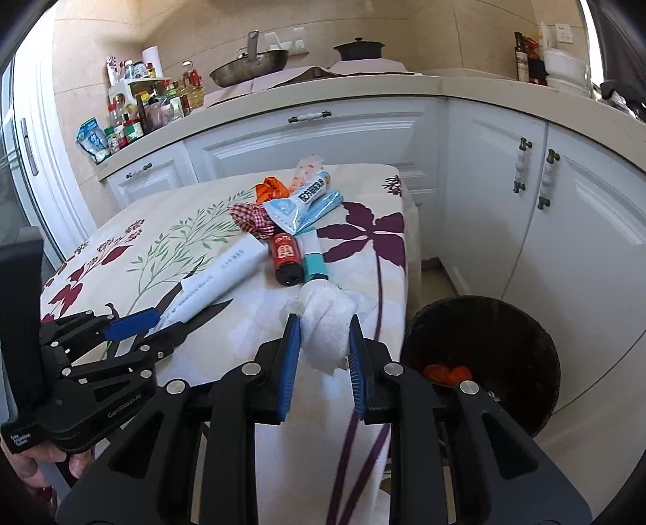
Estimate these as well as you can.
Using depth, how far is pixel (x=444, y=104) from pixel (x=355, y=204) (centimeters)?
=> 58.3 cm
Using depth, how far is pixel (x=321, y=269) from pixel (x=261, y=268) (centimeters)?
=> 6.4 cm
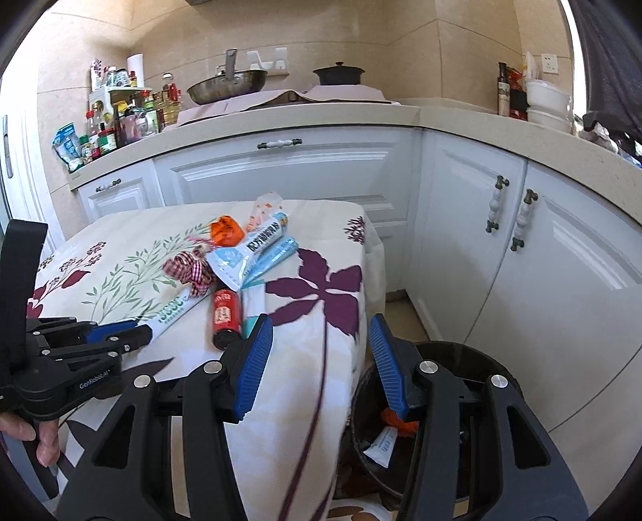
Using depth, how far is pixel (x=137, y=172) from pixel (x=333, y=132) (centimeters)?
=> 59.9 cm
Using depth, how far is pixel (x=478, y=386) from pixel (x=375, y=182) (centimeters)?
=> 70.0 cm
